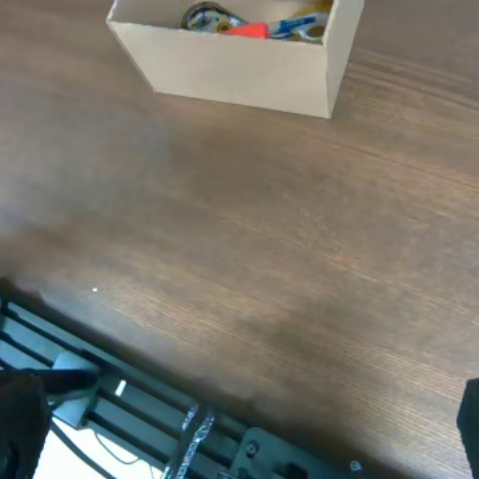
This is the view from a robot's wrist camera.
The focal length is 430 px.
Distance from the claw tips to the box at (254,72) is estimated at thirty-two centimetres.
